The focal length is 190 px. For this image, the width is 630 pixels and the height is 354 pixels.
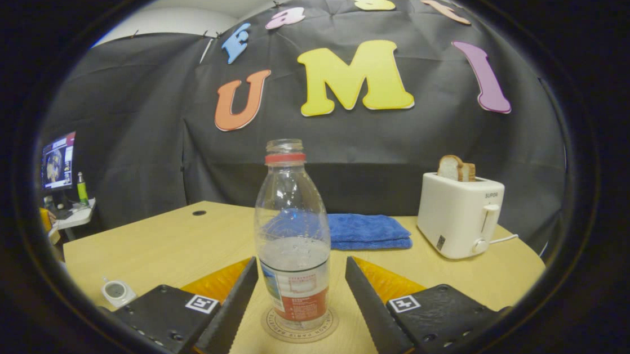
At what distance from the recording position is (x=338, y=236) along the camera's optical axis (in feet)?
1.233

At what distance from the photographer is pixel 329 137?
0.531 metres

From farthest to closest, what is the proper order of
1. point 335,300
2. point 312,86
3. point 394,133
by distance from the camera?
point 312,86 > point 394,133 > point 335,300

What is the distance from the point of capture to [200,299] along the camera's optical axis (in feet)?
0.196

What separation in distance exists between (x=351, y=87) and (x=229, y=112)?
53.9cm

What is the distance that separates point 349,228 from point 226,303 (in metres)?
0.374

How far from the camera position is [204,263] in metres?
0.265

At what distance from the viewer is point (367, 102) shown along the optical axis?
0.479 m

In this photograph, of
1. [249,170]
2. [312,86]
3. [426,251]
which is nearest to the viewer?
[426,251]

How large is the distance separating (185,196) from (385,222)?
104.8cm

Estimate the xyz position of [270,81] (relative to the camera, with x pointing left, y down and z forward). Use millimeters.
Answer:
(170, -438, 613)

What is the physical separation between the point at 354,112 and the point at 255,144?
0.376m

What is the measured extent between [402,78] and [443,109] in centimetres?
16.2

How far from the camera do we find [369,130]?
48.6 cm

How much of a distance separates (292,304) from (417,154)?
48.5 centimetres

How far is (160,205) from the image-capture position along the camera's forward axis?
0.704 meters

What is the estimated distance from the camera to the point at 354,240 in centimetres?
36.2

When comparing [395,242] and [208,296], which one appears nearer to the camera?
[208,296]

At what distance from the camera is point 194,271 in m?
0.232

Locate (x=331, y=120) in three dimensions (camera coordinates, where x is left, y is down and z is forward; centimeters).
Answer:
(-5.1, -19.6, 52.7)

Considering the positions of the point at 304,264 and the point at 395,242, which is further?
the point at 395,242

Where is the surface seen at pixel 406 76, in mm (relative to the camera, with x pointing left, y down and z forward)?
(-286, -349, 419)
